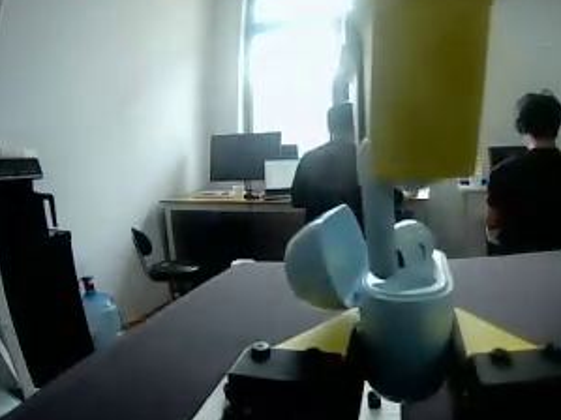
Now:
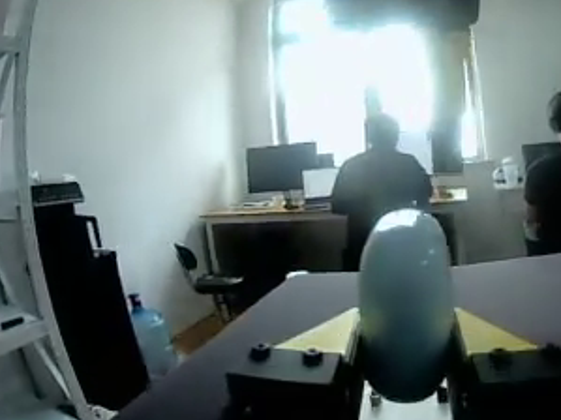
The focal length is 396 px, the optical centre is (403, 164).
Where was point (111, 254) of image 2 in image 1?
[66, 234]
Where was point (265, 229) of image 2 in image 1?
[224, 218]
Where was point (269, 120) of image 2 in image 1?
[235, 108]
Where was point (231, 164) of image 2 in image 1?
[195, 150]
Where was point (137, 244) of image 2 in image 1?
[94, 226]
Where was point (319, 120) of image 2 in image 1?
[284, 110]
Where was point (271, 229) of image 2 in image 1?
[229, 219]
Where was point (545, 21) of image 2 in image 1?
[520, 25]
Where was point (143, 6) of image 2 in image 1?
out of view
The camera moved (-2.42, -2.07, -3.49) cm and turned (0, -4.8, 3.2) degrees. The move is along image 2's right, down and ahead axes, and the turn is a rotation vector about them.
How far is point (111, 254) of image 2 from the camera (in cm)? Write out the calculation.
Match in image 1: (66, 234)
Lens distortion: too large to triangulate
Depth by eye ≈ 123.6 cm
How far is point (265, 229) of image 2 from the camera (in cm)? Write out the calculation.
Match in image 1: (224, 218)
Lens distortion: too large to triangulate
Depth by eye ≈ 266.7 cm
